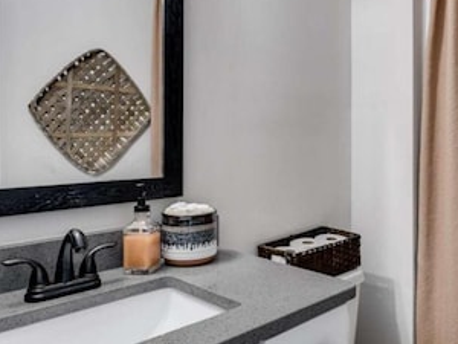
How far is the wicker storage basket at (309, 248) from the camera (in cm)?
156.4
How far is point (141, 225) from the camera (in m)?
1.099
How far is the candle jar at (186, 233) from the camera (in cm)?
114.3
